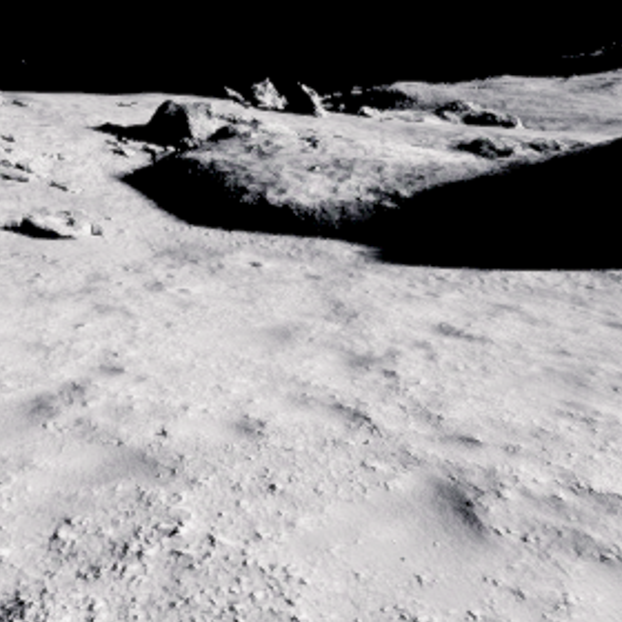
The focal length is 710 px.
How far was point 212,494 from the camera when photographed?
5.21m

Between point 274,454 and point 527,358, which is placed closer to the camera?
point 274,454

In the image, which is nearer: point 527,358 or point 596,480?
point 596,480

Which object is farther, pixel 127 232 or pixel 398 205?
pixel 398 205

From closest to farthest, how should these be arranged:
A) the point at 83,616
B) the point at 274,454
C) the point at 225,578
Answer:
the point at 83,616 < the point at 225,578 < the point at 274,454

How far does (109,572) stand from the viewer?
4.22 metres

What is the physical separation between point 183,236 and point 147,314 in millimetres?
8894

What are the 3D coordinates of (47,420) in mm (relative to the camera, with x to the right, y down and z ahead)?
(-2330, 1042, 6708)

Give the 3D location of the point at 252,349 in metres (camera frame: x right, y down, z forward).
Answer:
(-0.73, 0.56, 9.48)

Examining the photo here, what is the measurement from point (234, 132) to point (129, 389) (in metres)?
30.3

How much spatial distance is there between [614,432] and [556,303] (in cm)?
810

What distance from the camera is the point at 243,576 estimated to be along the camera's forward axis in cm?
411

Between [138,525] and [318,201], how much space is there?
1835 cm

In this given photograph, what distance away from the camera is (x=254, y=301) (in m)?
12.7

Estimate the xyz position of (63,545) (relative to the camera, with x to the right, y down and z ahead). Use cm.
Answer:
(-155, 150, 455)

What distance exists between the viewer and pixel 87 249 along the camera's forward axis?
16714 millimetres

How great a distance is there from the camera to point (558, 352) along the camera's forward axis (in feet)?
32.3

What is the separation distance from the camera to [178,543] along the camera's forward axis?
452 centimetres

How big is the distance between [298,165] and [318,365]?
57.8 ft

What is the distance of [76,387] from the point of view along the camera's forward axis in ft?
25.2

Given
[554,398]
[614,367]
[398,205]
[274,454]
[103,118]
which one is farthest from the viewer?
[103,118]

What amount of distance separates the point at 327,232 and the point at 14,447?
55.0 feet

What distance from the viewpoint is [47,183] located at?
947 inches
